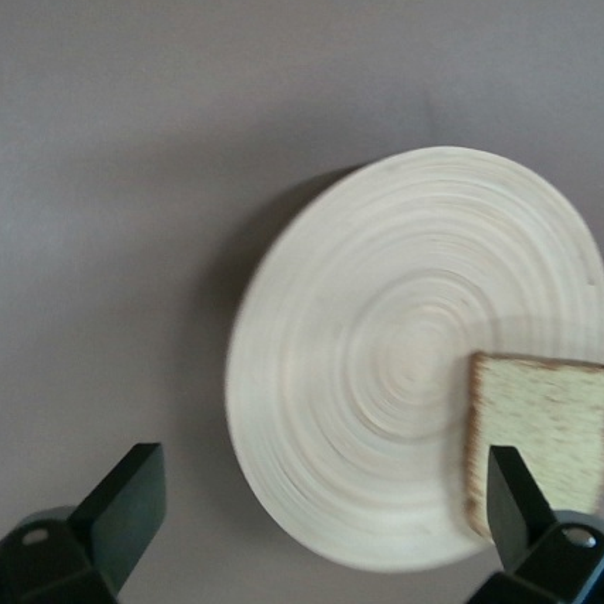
(1) Vertical misalignment, gripper frame, to the plate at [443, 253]: how much and which way? Round it. Answer in a sentence.
Solution: Go 2 inches up.
(2) Is the tool tip left of the plate?
Solution: yes
(3) Robot self-check: advance 14 inches in gripper direction; still short of the plate?
Solution: no
